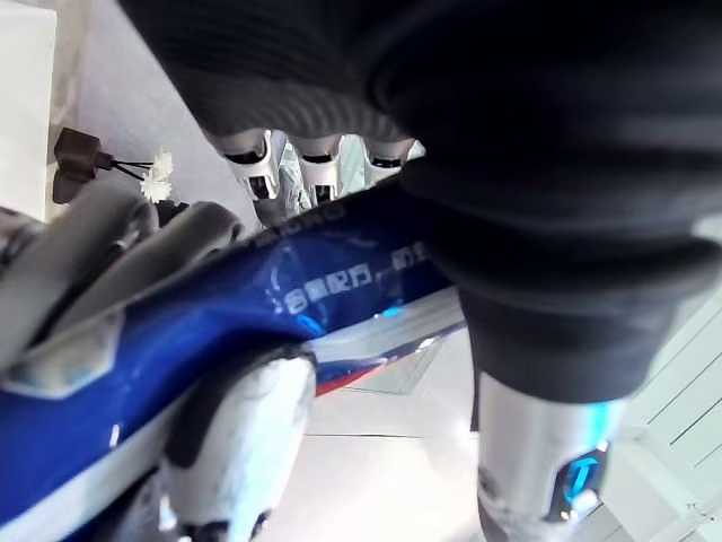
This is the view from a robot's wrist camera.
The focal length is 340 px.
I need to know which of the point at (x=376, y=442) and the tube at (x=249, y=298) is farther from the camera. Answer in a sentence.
Ranking the point at (x=376, y=442) and the tube at (x=249, y=298) by depth, the farther comes out as the point at (x=376, y=442).
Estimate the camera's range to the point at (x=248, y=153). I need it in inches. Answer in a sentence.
The point at (x=248, y=153) has a depth from the camera of 5.0 in.
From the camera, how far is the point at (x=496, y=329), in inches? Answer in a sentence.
In this image, the depth of the point at (x=496, y=329) is roughly 2.6 in.
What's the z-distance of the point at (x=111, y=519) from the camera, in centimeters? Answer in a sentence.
Looking through the camera, the point at (x=111, y=519) is about 6.7 cm away.
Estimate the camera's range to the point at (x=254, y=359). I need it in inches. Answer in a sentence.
The point at (x=254, y=359) is at a depth of 2.7 in.
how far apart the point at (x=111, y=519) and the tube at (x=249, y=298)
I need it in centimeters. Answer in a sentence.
In the real scene, the point at (x=111, y=519) and the tube at (x=249, y=298) are separated by 5.2 cm, point to point.
